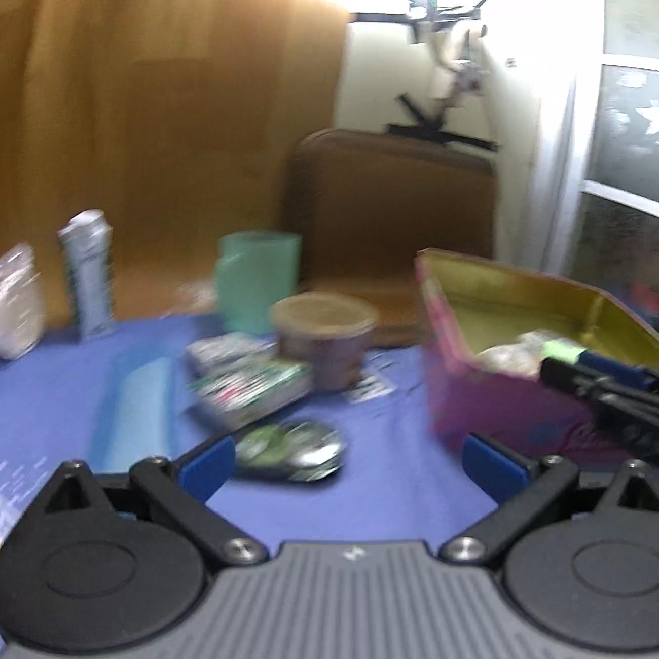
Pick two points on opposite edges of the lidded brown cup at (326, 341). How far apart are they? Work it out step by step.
Actual size ≈ 7.7 cm
Edge pixels: (273, 324), (365, 354)
Size in the image = √((365 - 273)² + (354 - 324)²) = 97 px
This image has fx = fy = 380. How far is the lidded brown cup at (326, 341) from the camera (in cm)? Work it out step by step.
Distance from the camera = focal length × actual size / size in the image = 380 × 7.7 / 97 = 30.2 cm
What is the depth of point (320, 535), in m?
0.18
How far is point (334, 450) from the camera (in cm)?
22.6
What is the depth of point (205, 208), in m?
0.42
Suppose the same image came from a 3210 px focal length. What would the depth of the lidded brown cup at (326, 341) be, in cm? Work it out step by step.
Distance from the camera = focal length × actual size / size in the image = 3210 × 7.7 / 97 = 254.8 cm
